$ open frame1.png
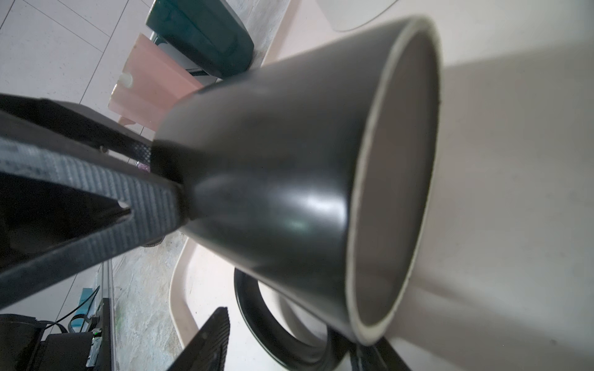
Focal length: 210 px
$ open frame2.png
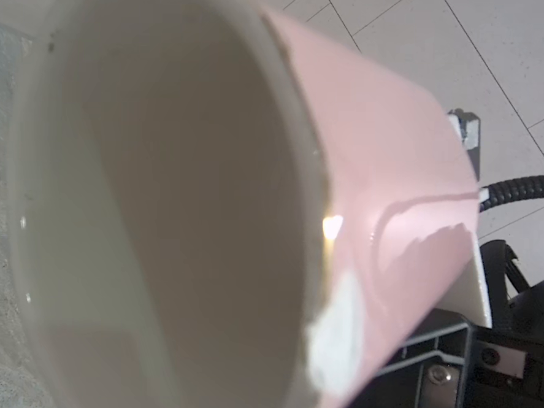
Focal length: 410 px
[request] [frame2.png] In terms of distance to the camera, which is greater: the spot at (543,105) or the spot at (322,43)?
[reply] The spot at (543,105)
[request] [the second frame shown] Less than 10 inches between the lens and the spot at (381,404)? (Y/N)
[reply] Y
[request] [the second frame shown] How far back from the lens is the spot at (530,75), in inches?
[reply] 26.1 inches
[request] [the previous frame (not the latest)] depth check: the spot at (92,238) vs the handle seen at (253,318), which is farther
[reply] The handle seen at (253,318)
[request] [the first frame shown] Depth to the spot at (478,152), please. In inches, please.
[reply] 3.3 inches
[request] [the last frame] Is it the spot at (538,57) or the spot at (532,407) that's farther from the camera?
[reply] The spot at (538,57)
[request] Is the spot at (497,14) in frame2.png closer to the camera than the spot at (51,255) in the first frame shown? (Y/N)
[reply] N
